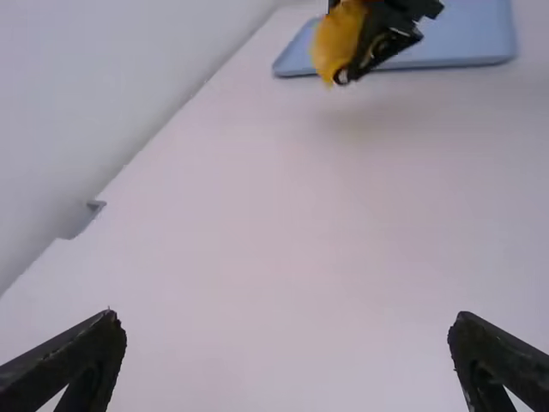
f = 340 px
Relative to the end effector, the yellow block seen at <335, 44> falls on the right.
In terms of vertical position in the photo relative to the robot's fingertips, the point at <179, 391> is further down.
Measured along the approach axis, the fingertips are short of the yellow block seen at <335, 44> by 31.8 cm.
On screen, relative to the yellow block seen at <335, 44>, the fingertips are lower.
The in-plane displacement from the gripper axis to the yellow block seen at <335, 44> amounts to 5.6 cm right and 7.4 cm up.
